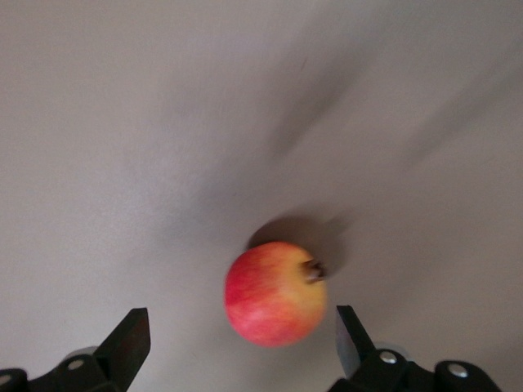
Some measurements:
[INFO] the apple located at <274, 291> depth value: 22 cm
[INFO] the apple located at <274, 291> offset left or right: right: 2 cm
